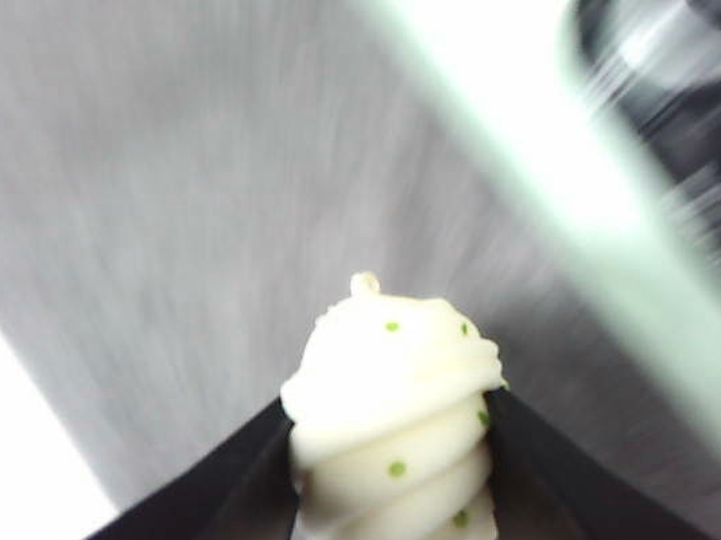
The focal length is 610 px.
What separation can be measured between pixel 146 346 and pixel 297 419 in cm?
10.7

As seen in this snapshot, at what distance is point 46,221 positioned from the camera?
0.662ft

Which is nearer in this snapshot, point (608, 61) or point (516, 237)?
point (608, 61)

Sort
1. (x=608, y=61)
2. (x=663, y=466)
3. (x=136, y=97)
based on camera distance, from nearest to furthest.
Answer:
(x=608, y=61) → (x=663, y=466) → (x=136, y=97)

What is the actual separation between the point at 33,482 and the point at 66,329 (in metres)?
0.046

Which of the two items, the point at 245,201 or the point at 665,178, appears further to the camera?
the point at 245,201

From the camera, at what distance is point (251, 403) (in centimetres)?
19.2

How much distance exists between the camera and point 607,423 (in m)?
0.188

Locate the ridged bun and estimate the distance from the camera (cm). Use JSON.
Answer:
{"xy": [395, 439], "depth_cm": 9.6}

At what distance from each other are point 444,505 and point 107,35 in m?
0.189

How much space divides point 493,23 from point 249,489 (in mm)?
119

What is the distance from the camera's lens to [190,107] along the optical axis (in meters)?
0.205

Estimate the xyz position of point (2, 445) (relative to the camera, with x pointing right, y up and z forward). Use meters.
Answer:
(-0.109, -0.053, 0.192)

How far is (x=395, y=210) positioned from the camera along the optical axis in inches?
7.83

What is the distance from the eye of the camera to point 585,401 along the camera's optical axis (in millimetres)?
189

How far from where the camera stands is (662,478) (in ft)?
0.608

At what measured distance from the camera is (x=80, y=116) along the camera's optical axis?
0.206m

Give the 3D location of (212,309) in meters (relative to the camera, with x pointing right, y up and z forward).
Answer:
(-0.047, -0.012, 0.196)
